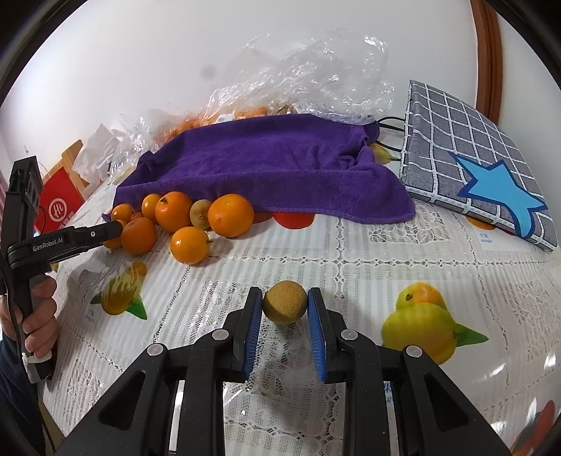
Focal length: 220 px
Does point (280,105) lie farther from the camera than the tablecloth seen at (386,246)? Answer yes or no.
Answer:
yes
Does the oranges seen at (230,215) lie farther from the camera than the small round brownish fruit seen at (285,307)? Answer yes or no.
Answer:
yes
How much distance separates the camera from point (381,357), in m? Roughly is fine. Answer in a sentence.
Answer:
The camera sees point (381,357) at a depth of 0.07 metres.
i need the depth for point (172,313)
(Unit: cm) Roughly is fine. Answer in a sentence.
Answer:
From the lens, point (172,313) is about 14 centimetres away.
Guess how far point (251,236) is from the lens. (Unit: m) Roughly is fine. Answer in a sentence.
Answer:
The camera sees point (251,236) at a depth of 0.19 metres.
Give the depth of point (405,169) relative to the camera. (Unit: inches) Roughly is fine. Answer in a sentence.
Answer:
Relative to the camera, point (405,169) sits at a depth of 8 inches.
